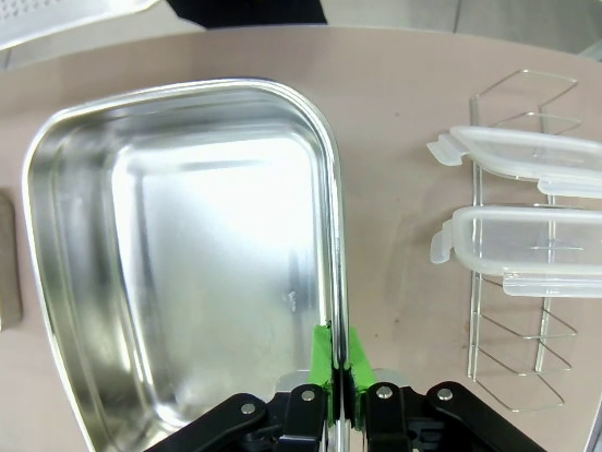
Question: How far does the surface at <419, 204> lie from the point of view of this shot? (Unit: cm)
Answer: Its depth is about 38.2 centimetres.

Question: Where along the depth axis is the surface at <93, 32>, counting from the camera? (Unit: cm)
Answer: About 134.5 centimetres from the camera.

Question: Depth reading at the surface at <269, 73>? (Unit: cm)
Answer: About 38.7 centimetres from the camera.

